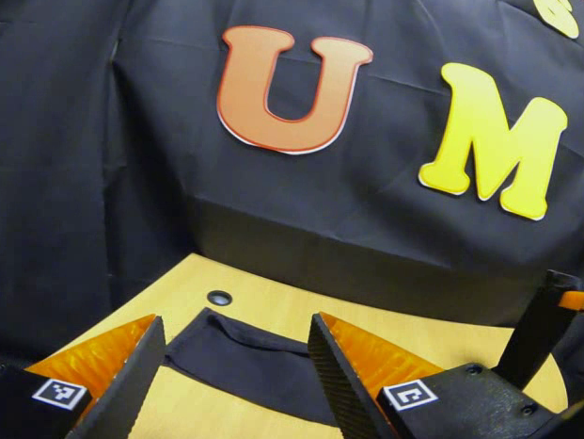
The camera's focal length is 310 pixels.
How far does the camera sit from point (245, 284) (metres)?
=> 0.780 metres.
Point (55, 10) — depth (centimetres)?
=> 36.9 centimetres.
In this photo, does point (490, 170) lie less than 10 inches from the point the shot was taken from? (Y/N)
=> N.
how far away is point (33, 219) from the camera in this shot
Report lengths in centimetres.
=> 54.1 centimetres.
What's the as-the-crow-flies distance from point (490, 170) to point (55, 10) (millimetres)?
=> 1112 millimetres.
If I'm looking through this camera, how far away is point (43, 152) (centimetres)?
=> 51.2 centimetres.
